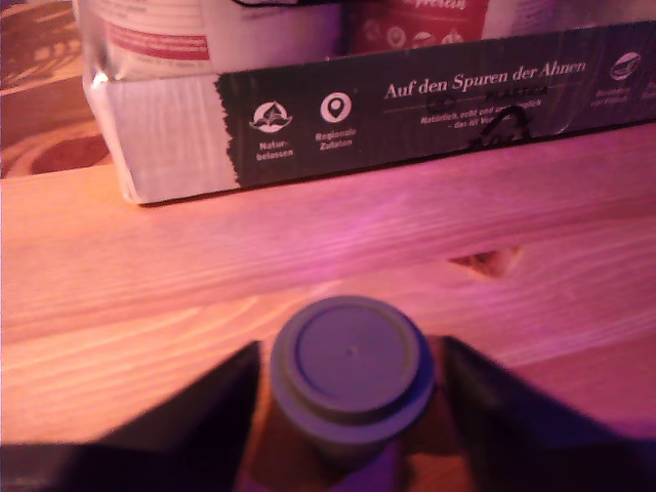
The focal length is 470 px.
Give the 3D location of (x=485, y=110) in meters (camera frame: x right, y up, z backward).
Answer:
(0.069, 0.059, -0.202)

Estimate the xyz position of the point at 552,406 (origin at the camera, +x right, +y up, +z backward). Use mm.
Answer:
(43, -31, -90)

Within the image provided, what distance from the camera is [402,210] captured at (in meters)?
0.194

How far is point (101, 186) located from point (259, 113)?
3.25 inches

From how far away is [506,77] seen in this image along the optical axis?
0.636 ft

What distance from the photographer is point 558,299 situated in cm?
16.2

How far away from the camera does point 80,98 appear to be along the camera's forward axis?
0.845ft

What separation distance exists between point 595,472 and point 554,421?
20mm

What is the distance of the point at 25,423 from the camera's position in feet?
0.433

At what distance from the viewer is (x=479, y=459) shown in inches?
4.17

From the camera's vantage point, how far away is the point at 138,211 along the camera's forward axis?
194 mm

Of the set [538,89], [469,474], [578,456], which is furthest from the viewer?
[538,89]

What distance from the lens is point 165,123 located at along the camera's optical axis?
0.561 feet

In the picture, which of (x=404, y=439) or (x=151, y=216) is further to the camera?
(x=151, y=216)

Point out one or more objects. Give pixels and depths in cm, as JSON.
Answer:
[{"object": "coffee capsule", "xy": [350, 369], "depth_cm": 9.7}]

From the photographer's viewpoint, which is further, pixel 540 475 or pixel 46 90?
pixel 46 90

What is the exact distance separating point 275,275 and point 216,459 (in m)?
0.079

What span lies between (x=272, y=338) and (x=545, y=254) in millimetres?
107
